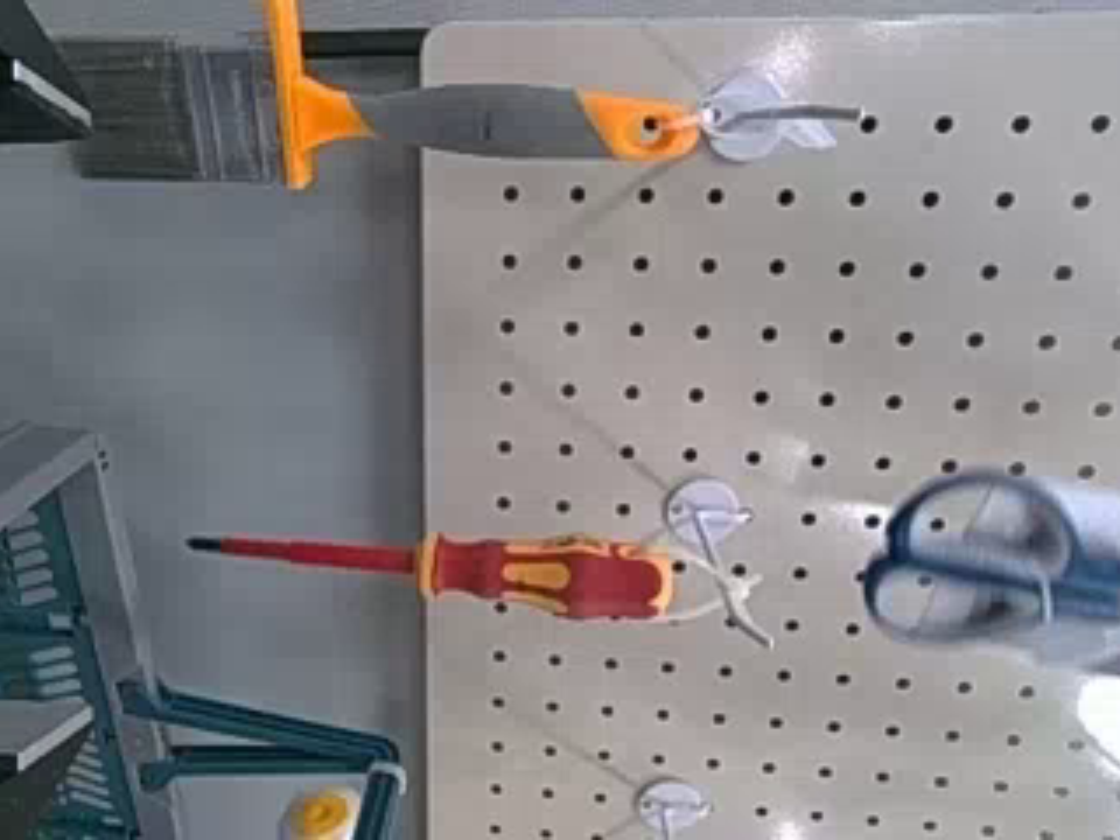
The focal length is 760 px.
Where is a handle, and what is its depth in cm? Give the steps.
Position in the image: (491, 120)
Edge pixels: (361, 117), (690, 125)
Size in pixels = √((690 − 361)² + (125 − 117)²) = 329 px
Physical size ≈ 11.2 cm
Depth = focal length × physical size / size in pixels = 760 × 11.2 / 329 = 25.9 cm
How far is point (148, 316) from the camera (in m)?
0.395
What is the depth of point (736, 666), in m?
0.385
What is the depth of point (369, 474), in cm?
40.7
